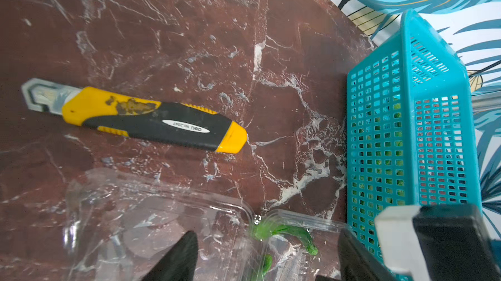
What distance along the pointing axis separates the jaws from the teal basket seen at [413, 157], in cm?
It's 11 centimetres.
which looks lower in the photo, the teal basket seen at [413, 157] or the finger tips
In the photo, the finger tips appear lower than the teal basket seen at [413, 157].
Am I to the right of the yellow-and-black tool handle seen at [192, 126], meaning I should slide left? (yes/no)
yes
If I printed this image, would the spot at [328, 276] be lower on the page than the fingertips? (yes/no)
Yes.
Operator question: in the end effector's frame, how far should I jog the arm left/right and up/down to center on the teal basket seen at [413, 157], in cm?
Go 16 centimetres to the right and 3 centimetres down.
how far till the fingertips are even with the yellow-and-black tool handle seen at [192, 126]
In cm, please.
Roughly 9 centimetres ahead of the tips.
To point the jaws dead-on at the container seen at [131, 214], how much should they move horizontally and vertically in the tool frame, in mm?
To line the gripper up with the container seen at [131, 214] in its own frame, it should move 110 millimetres to the left and 37 millimetres down.
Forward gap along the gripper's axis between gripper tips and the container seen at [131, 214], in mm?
About 45 millimetres, forward only.
